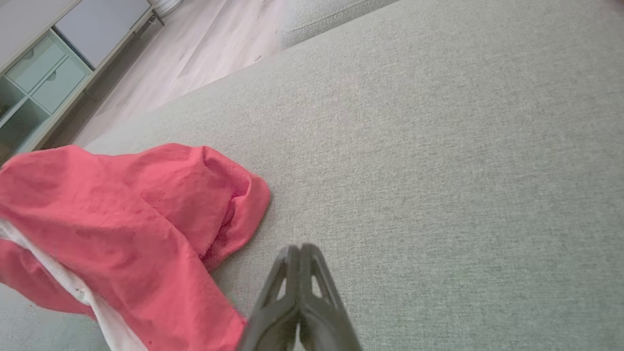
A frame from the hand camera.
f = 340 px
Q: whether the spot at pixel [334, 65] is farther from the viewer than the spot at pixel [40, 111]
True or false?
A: false
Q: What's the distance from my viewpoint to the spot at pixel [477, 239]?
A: about 185 millimeters
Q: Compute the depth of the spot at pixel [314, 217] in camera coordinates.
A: about 240 millimeters
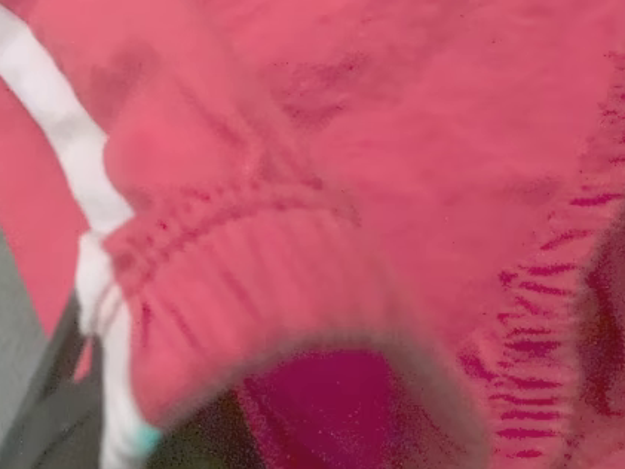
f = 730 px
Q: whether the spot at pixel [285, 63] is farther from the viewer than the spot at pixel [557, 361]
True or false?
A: true
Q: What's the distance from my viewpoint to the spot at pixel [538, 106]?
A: about 179 millimeters
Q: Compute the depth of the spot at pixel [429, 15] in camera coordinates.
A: about 207 millimeters
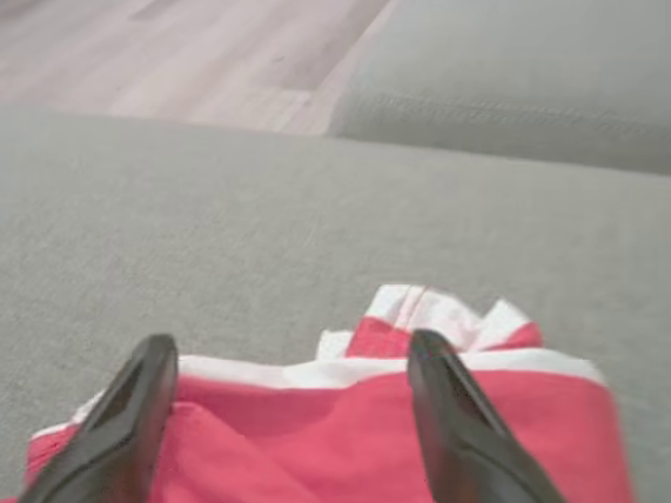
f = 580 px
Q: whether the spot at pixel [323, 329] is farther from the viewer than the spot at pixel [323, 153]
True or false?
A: false
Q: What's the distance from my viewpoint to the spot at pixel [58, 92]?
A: about 1367 millimeters
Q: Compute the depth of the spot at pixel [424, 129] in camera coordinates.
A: about 501 millimeters
